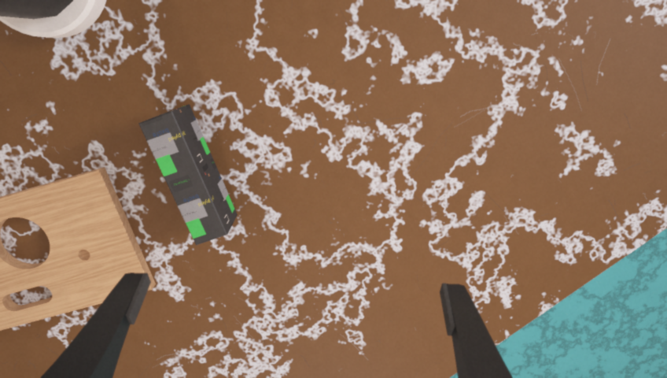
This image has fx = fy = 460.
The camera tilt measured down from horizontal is 73 degrees.
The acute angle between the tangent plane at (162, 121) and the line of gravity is 90 degrees.
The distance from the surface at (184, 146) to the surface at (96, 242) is 13.6 cm.
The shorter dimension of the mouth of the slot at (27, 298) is 1.7 cm.
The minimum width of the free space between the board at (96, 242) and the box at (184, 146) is 6.2 cm.
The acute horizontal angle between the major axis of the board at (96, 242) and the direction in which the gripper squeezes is 17 degrees.
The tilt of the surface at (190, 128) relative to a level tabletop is 90 degrees.
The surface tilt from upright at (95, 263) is 90 degrees.
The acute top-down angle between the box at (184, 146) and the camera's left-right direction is 71 degrees.
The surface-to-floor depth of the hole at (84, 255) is 0.4 cm.
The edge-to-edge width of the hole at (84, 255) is 1.0 cm.
